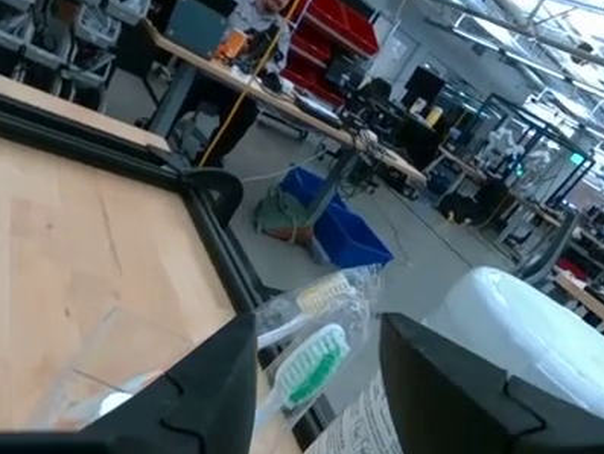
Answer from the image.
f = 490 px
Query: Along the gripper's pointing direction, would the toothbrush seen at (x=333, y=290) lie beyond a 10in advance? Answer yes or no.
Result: no
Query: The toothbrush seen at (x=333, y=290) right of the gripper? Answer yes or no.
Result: yes
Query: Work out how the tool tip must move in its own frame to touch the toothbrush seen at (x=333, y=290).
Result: right: 0.9in, down: 2.1in, forward: 5.3in
